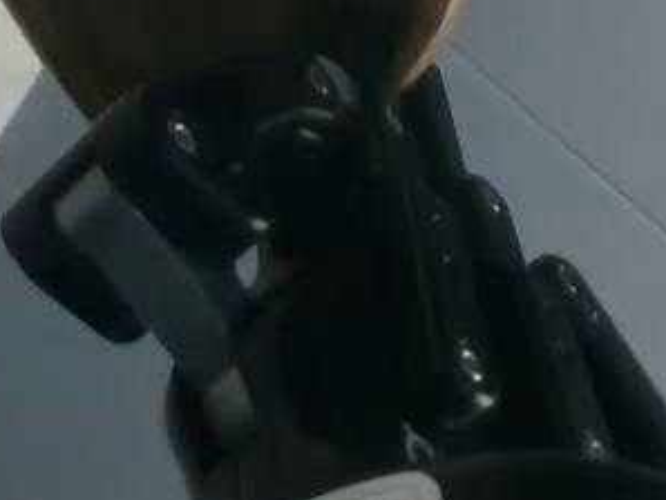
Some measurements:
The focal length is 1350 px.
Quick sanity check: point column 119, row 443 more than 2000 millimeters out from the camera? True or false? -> False.
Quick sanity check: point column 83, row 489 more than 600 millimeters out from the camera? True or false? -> True.
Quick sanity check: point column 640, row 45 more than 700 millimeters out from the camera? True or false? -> True.
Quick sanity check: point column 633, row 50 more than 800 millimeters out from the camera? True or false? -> True.
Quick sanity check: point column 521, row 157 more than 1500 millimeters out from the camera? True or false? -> False.
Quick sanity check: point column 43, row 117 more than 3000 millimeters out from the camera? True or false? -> False.
